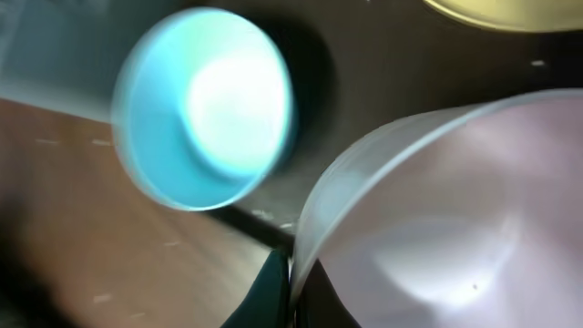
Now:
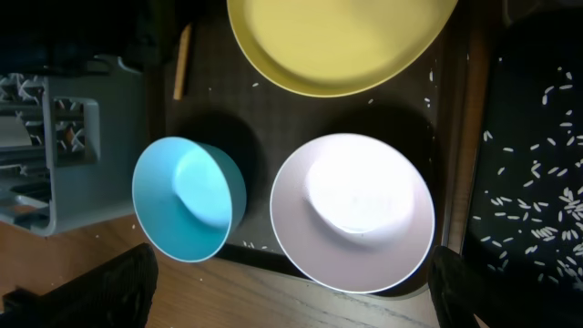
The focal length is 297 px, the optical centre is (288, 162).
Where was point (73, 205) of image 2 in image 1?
[26, 62]
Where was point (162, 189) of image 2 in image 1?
[167, 97]
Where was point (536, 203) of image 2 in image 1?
out of view
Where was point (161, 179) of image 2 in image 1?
[172, 82]
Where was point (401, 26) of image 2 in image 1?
out of view
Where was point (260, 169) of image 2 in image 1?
[320, 114]
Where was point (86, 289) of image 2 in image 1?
on the gripper
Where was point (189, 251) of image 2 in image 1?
[178, 192]
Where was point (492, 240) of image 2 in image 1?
out of view
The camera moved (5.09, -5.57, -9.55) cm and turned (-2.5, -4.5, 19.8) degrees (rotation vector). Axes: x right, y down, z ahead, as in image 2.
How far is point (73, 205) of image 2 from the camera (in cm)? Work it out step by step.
In image 1: (26, 62)
Lens distortion: small
With the camera's turn undone = (26, 62) rotated by (2.5, 4.5, -19.8) degrees = (44, 141)
Shift in y = 141 − 205 = -64 px
Pixels from centre = 141 − 162 = -21 px
Depth = (focal length × move down − pixels from centre × move ahead) / shift = (297 × (-5.57) − (-21) × (-9.55)) / (-64) = (-1654.29 − 200.55) / (-64) = -1854.84 / (-64) = 29.0 cm
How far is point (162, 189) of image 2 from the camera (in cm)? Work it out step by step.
In image 1: (167, 97)
Lens distortion: small
With the camera's turn undone = (167, 97) rotated by (2.5, 4.5, -19.8) degrees = (176, 126)
Shift in y = 126 − 189 = -63 px
Pixels from centre = 126 − 162 = -36 px
Depth = (focal length × move down − pixels from centre × move ahead) / shift = (297 × (-5.57) − (-36) × (-9.55)) / (-63) = (-1654.29 − 343.8) / (-63) = -1998.09 / (-63) = 31.7 cm
